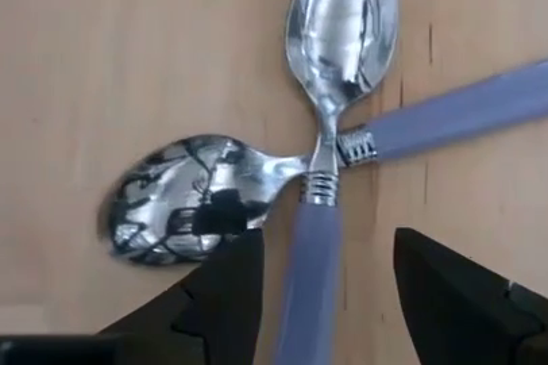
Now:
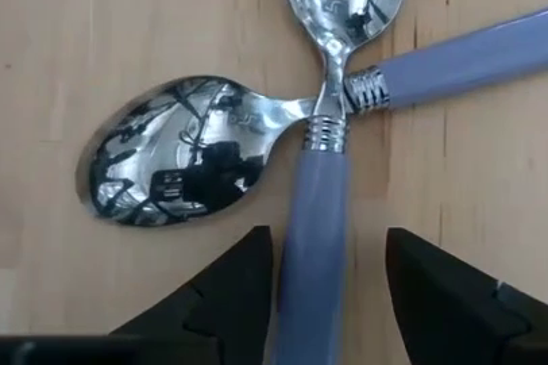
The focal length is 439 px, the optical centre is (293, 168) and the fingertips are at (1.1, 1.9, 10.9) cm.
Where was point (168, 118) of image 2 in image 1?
[180, 169]
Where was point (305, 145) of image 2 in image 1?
[302, 198]
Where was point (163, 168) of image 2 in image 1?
[175, 214]
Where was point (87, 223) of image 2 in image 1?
[104, 263]
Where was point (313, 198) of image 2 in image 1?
[308, 244]
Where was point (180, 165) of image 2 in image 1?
[190, 212]
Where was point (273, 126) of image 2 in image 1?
[272, 177]
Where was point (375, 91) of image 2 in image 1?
[364, 146]
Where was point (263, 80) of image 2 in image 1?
[264, 138]
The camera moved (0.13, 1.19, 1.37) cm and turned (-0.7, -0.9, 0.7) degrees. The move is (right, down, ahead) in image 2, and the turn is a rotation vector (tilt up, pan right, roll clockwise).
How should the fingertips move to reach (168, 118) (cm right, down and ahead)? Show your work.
Match in image 1: (180, 169)
Lens distortion: small
Corrected for the turn = (180, 169) rotated by (0.7, 0.9, -0.7) degrees = (187, 165)
Disparity in y = 165 - 118 = 47 px
Pixels from centre = 165 - 168 = -3 px
Depth = (focal length * move down - pixels from centre * move ahead) / disparity = (439 * 1.19 - (-3) * 1.37) / 47 = (522.41 - (-4.11)) / 47 = 526.52 / 47 = 11.2 cm
Right of the camera = (x - centre x) * depth / focal length = (168 - 293) * 11.2 / 439 = -3.2 cm
Down from the camera = (y - centre y) * depth / focal length = (118 - 168) * 11.2 / 439 = -1.3 cm
Offset = (right, down, depth) - fingertips = (-3.2, -1.3, 11.2) - (1.1, 1.9, 10.9) = (-4.3, -3.2, 0.3) cm
Would the fingertips close on that exact spot? no
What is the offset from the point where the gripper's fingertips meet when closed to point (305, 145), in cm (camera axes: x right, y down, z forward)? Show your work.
Match in image 1: (302, 198)
Lens distortion: small
Corrected for the turn = (302, 198) rotated by (0.7, 0.9, -0.7) degrees = (309, 192)
Disparity in y = 192 - 145 = 47 px
Pixels from centre = 192 - 168 = 24 px
Depth = (focal length * move down - pixels from centre * move ahead) / disparity = (439 * 1.19 - 24 * 1.37) / 47 = (522.41 - 32.88) / 47 = 489.53 / 47 = 10.4 cm
Right of the camera = (x - centre x) * depth / focal length = (305 - 293) * 10.4 / 439 = 0.3 cm
Down from the camera = (y - centre y) * depth / focal length = (145 - 168) * 10.4 / 439 = -0.5 cm
Offset = (right, down, depth) - fingertips = (0.3, -0.5, 10.4) - (1.1, 1.9, 10.9) = (-0.8, -2.4, -0.5) cm
Would the fingertips close on that exact spot? no
